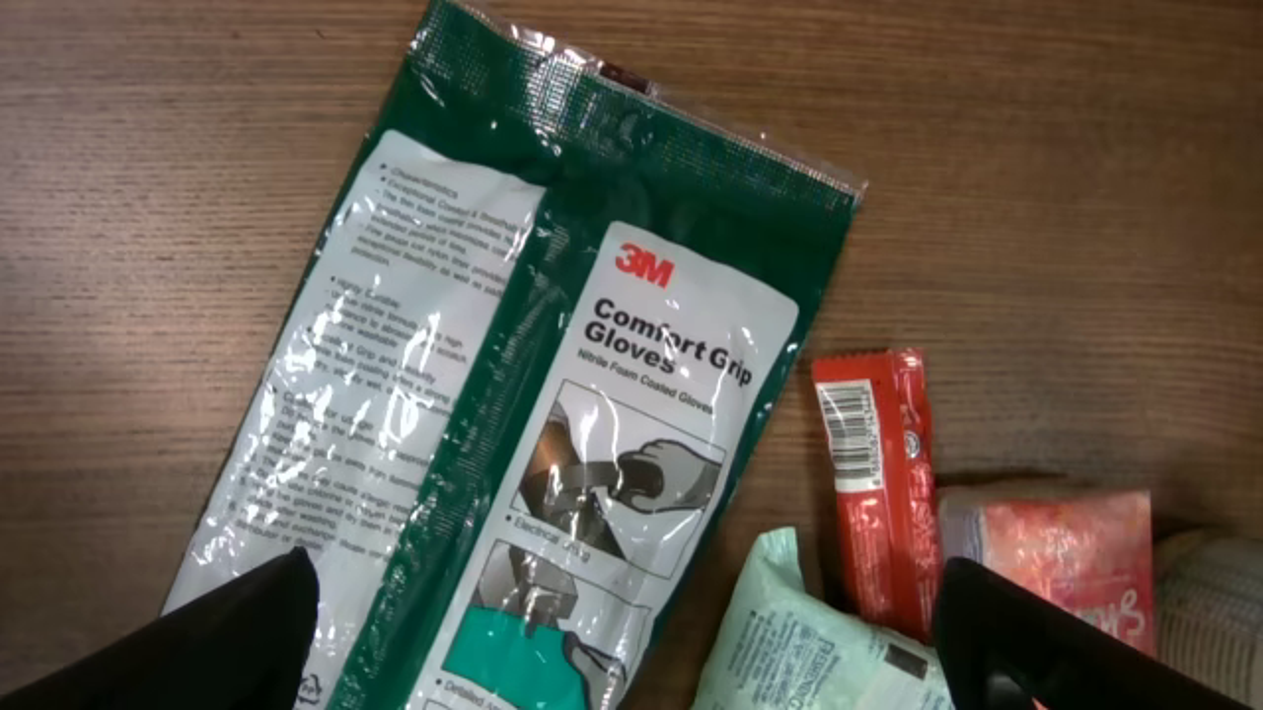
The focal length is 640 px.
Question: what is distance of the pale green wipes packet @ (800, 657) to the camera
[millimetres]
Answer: 159 mm.

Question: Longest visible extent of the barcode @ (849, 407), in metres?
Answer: 0.031 m.

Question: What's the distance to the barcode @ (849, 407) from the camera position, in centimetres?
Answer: 18.7 cm.

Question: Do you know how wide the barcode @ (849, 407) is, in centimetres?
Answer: 1.5 cm.

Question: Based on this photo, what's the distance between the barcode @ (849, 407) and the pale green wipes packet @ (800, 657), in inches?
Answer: 2.8 in.

